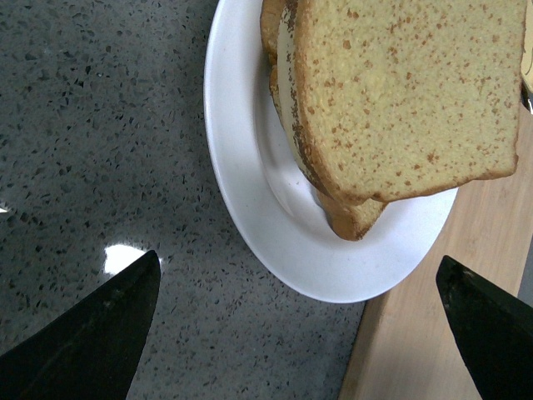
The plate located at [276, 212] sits five centimetres from the gripper's fingertips.
